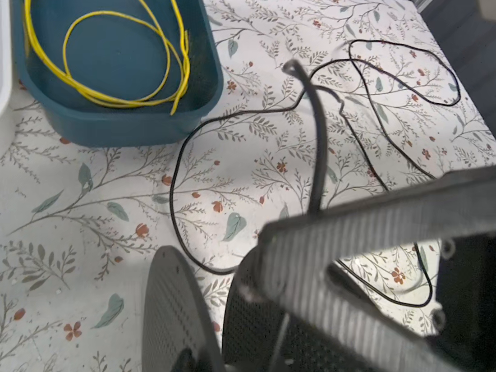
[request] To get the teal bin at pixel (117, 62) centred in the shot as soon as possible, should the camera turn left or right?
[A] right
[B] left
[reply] B
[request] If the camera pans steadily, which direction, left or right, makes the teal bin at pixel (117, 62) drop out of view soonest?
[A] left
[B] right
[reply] B
